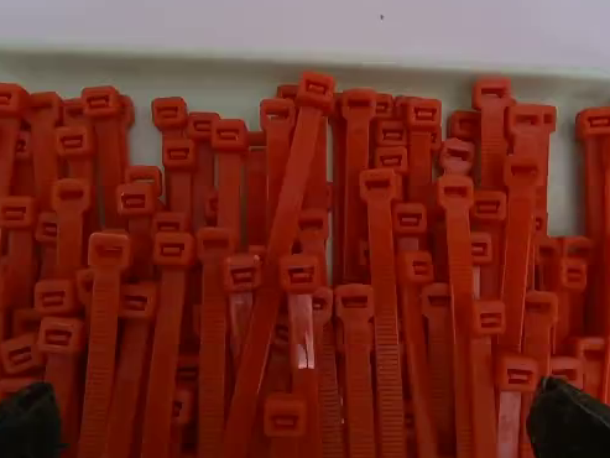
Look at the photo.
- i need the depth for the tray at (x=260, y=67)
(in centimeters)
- It's 14 cm away.
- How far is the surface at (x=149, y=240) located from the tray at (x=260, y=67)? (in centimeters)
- My estimate is 6 cm.
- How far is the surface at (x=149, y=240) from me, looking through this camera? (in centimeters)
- Depth: 12 cm.
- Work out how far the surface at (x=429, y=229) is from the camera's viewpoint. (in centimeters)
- Looks like 13 cm.
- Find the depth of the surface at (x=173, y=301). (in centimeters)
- Somewhere near 11 cm.
